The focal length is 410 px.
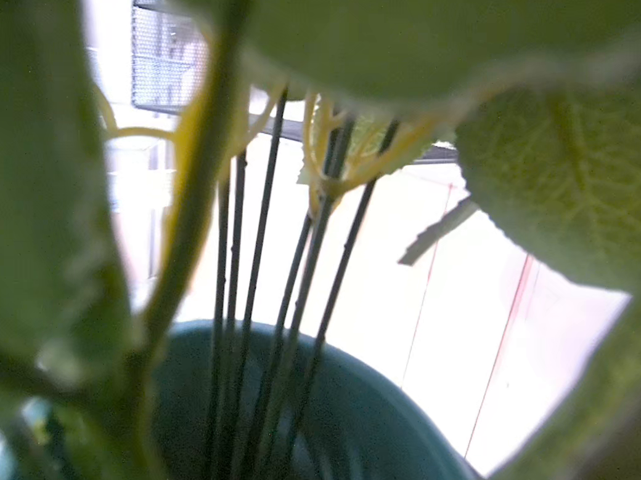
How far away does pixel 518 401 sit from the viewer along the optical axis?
1.232 ft

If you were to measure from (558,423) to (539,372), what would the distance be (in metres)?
0.321

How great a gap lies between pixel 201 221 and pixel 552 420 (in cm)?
6.3

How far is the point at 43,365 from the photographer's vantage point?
0.204 ft

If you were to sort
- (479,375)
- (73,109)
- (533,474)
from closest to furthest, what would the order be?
(73,109)
(533,474)
(479,375)

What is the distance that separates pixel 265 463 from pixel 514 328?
308mm

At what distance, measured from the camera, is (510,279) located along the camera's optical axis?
14.46 inches

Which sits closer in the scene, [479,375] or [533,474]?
[533,474]

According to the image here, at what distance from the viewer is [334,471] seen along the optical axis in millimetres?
117

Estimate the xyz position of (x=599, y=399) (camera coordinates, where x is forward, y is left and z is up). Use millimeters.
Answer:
(71, -37, -21)

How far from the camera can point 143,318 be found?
0.072 m

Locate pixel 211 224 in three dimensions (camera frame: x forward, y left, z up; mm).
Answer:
(82, 23, 3)

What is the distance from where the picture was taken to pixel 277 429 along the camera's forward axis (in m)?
0.104

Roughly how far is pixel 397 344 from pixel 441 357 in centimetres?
4.1

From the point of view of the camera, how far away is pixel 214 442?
0.332ft

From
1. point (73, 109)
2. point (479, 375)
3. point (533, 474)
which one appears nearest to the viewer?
point (73, 109)

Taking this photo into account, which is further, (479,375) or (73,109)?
(479,375)

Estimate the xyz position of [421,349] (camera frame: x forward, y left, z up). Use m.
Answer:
(0.419, -0.085, -0.092)

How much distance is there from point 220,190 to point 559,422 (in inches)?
2.60

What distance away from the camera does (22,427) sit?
0.065m

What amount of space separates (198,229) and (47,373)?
0.035 meters

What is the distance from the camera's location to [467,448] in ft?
1.326

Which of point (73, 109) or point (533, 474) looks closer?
point (73, 109)
